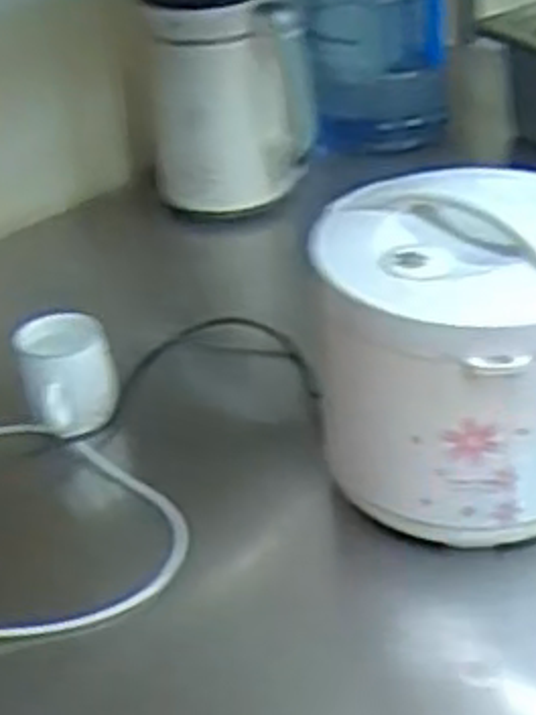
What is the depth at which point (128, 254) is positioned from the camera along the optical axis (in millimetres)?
1568

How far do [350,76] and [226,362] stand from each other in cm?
58.8

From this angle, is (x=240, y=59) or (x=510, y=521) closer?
(x=510, y=521)

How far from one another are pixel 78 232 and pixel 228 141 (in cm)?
24.8

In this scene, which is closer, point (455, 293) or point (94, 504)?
point (455, 293)

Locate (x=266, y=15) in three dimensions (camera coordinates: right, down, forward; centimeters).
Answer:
(0.0, -40.3, 142.5)

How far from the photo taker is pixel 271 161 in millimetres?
1486

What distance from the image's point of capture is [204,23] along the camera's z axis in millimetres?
1447

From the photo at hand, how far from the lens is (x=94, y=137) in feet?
5.28

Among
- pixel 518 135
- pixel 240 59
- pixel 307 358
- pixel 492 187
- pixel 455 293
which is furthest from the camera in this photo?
pixel 518 135

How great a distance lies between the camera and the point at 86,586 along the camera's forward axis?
109.3 centimetres

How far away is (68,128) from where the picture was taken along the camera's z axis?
63.32 inches

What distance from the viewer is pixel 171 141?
1554 millimetres

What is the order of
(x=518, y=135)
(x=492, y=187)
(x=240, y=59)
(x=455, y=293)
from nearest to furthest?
(x=455, y=293) < (x=492, y=187) < (x=240, y=59) < (x=518, y=135)

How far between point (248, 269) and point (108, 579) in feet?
1.60

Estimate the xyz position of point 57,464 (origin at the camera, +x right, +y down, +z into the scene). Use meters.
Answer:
(-0.198, 0.101, 1.127)

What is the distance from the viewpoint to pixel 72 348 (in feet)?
3.73

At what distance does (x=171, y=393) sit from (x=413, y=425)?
0.51m

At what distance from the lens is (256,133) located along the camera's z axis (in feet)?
4.80

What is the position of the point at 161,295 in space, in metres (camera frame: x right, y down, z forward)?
(-0.130, -0.076, 1.473)

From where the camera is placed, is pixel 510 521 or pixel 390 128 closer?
pixel 510 521

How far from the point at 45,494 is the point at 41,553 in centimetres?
5.7

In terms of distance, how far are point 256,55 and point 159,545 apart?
2.087ft
